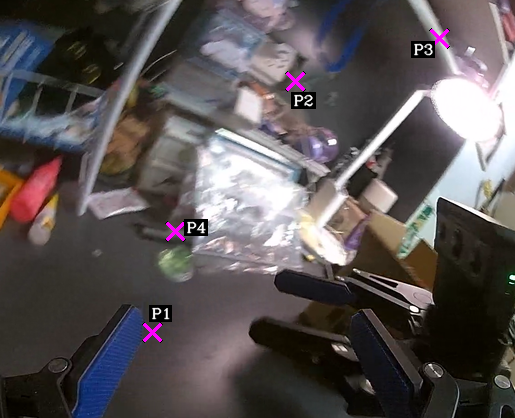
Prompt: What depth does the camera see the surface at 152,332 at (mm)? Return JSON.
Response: {"result_mm": 222}

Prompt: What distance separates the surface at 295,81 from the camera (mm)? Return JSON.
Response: {"result_mm": 591}

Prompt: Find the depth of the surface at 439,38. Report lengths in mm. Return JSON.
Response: {"result_mm": 374}

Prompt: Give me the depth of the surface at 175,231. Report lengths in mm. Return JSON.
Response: {"result_mm": 356}

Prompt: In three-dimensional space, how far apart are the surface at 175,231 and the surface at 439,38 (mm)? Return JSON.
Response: {"result_mm": 582}

